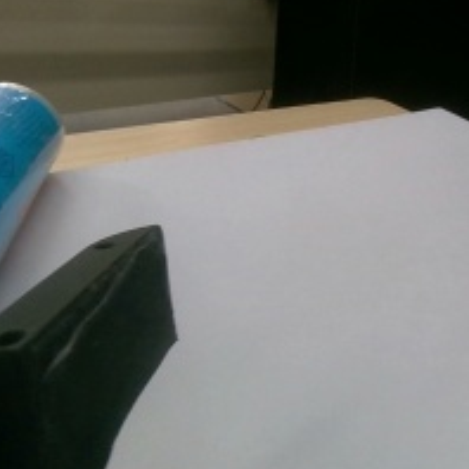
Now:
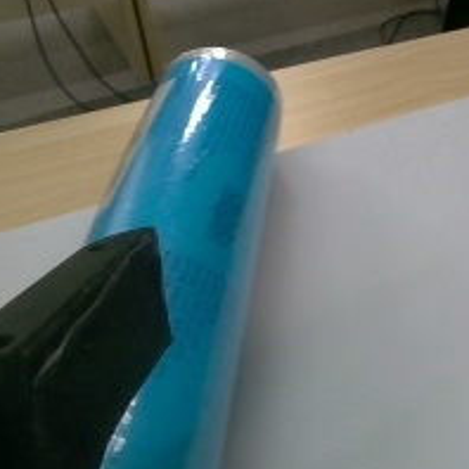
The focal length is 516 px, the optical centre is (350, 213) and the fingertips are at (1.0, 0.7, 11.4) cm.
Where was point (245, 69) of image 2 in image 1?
[35, 99]
